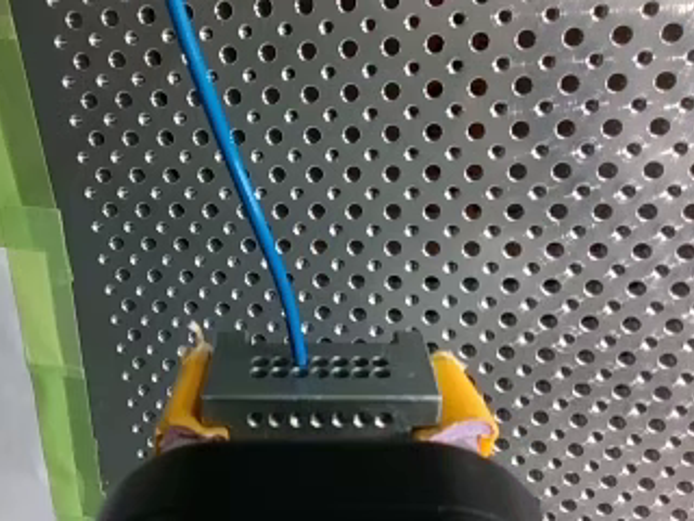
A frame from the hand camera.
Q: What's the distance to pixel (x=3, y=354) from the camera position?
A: about 423 mm
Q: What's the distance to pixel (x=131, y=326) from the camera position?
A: about 394 mm
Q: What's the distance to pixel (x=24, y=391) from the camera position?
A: about 430 mm
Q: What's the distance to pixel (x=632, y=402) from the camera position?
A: about 361 mm
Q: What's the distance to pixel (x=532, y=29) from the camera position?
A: about 300 mm
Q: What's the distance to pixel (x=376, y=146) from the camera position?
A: about 330 mm
